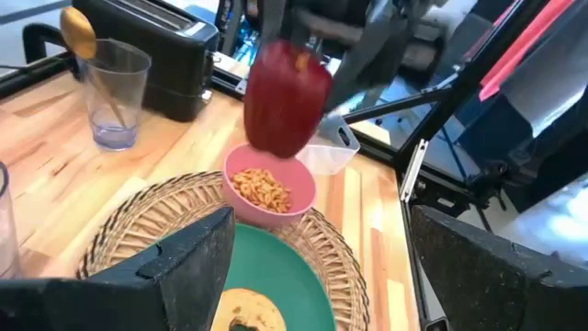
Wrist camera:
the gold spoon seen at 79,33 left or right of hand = left
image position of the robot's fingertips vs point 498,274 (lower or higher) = higher
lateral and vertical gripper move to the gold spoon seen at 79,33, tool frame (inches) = left 10.0, up 3.3
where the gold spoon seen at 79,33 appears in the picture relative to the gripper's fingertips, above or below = above
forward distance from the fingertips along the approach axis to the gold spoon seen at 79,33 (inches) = 10.3
